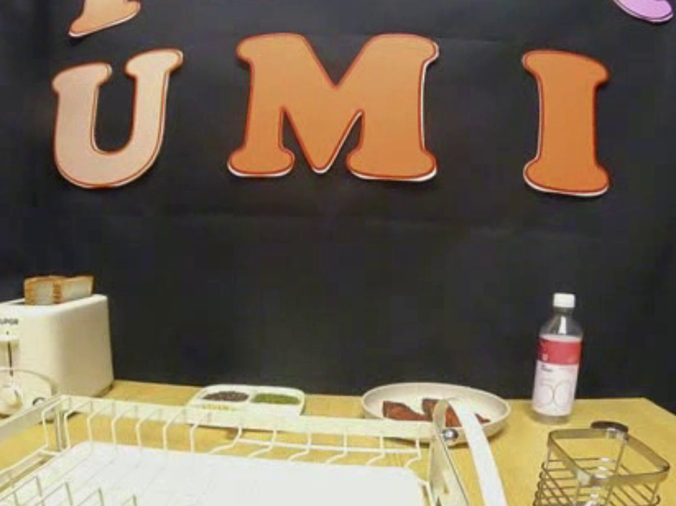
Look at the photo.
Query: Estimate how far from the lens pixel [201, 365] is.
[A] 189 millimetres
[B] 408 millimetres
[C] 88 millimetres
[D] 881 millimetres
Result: [D] 881 millimetres
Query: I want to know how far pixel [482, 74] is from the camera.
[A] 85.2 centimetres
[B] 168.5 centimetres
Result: [A] 85.2 centimetres
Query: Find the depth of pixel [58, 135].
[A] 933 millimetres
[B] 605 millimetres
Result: [A] 933 millimetres
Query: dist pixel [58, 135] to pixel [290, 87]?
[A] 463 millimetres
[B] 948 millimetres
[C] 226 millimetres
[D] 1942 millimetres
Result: [A] 463 millimetres
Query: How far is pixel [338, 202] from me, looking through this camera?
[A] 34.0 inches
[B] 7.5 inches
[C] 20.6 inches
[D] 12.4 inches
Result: [A] 34.0 inches
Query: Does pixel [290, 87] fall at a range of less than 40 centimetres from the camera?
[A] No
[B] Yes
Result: [A] No
